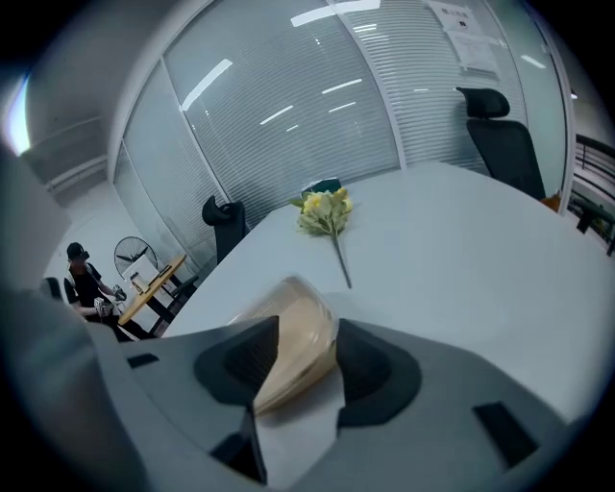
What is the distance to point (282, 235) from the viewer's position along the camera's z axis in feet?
1.56

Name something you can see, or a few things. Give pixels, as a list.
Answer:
- tan lidded container (297, 321)

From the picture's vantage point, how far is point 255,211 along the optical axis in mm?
956

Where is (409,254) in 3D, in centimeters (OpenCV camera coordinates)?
(15.9, 1.4, 20.5)

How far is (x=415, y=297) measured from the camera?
0.487ft

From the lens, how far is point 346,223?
1.215 feet

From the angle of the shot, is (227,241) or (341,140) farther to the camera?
(227,241)

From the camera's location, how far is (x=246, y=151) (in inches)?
28.51

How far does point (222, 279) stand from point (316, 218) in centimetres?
32.5

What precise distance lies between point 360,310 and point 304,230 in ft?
1.02

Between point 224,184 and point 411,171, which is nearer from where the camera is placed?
point 411,171

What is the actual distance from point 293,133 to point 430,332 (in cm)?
87.8

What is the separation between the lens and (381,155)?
24.43 inches

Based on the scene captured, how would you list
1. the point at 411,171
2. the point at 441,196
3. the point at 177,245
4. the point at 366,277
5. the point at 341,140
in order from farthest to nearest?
1. the point at 177,245
2. the point at 341,140
3. the point at 411,171
4. the point at 441,196
5. the point at 366,277

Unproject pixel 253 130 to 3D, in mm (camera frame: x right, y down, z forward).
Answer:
(-316, -642, 648)

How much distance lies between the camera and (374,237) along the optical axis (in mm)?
276

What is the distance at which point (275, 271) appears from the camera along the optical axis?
1.035ft

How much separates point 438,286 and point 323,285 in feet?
0.54
